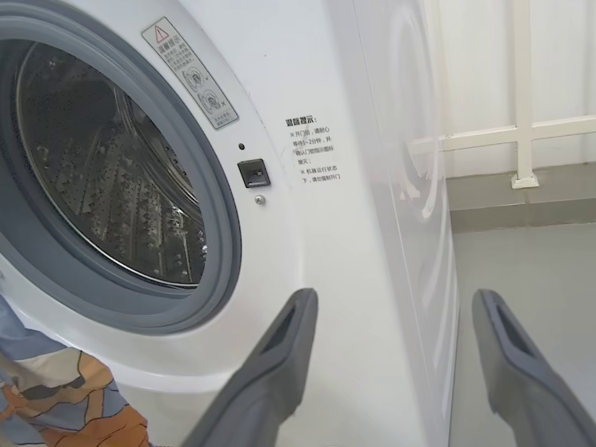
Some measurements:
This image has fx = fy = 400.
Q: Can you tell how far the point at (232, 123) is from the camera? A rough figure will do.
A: 31 cm
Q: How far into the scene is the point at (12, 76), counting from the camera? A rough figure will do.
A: 46 cm
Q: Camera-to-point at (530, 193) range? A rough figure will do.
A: 91 cm
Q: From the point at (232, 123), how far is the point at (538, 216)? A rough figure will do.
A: 84 cm
